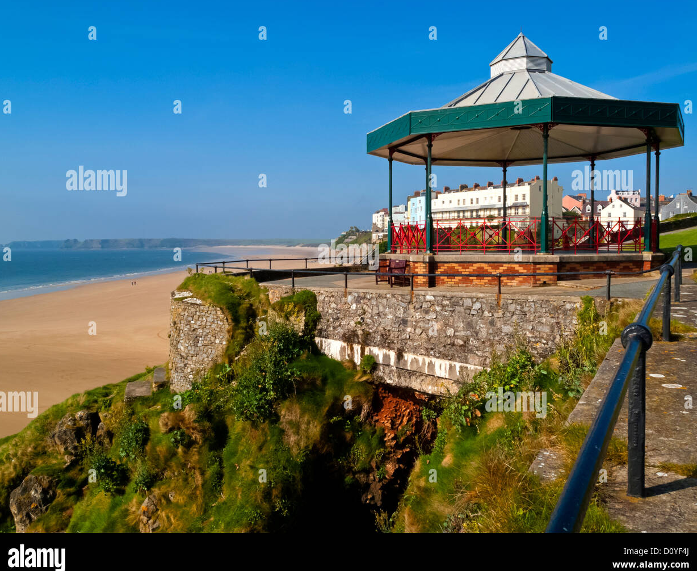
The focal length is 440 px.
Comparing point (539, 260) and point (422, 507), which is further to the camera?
point (539, 260)

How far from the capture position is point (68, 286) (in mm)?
64630

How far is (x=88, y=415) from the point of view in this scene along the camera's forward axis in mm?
14669

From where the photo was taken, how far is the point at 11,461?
47.7 ft

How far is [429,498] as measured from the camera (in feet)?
25.8

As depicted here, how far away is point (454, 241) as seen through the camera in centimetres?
1436

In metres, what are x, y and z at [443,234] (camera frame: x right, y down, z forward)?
(3.12, -1.66, 14.53)

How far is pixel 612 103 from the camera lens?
1160cm

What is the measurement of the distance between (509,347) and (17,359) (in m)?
30.2

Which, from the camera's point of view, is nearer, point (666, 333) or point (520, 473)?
point (520, 473)

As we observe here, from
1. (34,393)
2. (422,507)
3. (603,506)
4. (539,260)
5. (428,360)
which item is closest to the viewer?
(603,506)

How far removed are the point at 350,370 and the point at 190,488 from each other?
4.61 m

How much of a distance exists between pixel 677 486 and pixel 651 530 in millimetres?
470

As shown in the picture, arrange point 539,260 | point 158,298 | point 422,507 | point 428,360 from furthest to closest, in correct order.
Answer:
point 158,298 > point 539,260 > point 428,360 > point 422,507

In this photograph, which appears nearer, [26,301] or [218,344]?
[218,344]

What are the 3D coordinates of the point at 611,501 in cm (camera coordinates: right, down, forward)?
(155, 127, 262)

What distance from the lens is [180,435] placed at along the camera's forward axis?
36.6 feet

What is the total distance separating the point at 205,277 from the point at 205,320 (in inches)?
71.0

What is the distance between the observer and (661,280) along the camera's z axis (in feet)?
16.5

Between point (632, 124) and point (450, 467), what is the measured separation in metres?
10.3

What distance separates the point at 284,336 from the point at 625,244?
62.1 ft

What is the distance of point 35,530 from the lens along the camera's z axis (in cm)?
1215

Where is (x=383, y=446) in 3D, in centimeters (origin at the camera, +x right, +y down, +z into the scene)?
(79, 364, 1006)
